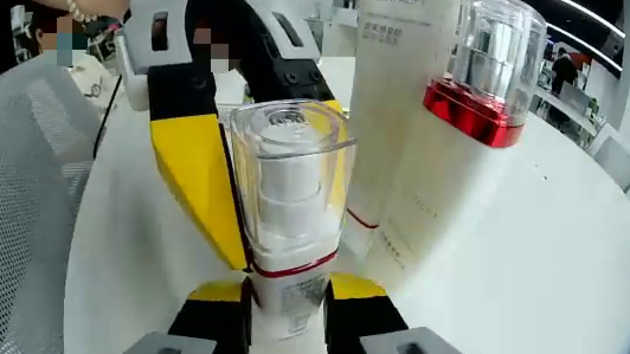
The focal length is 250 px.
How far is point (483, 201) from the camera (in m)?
0.07
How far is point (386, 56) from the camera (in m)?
0.10
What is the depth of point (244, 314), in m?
0.08
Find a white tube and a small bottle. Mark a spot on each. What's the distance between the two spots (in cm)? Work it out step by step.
White tube: at (407, 14), depth ~ 8.7 cm
Small bottle: at (293, 145), depth ~ 6.0 cm
Difference in the image plane ~ 8.1 cm
Depth difference = 8.7 - 6.0 = 2.7 cm
Distance = sqrt(difference in the image plane**2 + depth difference**2) = sqrt(8.1**2 + 2.7**2) = 8.5 cm
